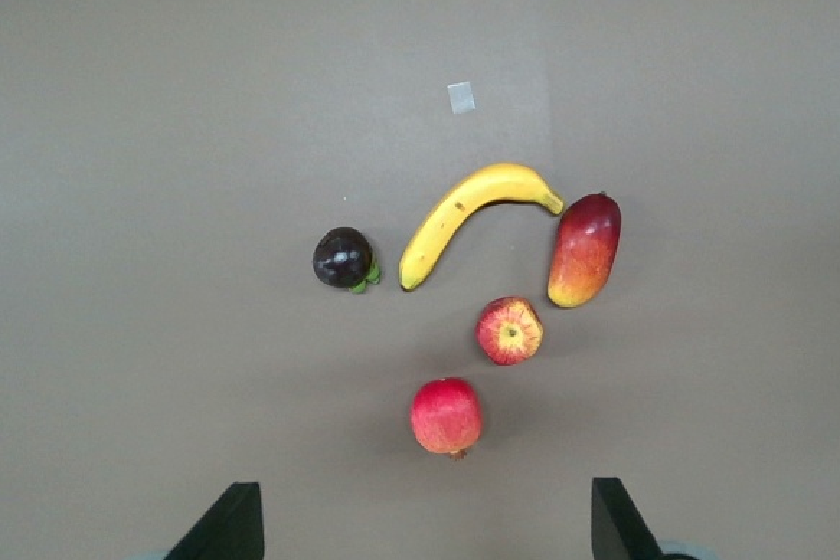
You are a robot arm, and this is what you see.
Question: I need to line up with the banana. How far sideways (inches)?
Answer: Right by 1.9 in.

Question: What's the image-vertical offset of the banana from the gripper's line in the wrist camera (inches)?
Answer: Up by 5.0 in.

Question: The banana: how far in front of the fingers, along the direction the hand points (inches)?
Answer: About 16.4 in.

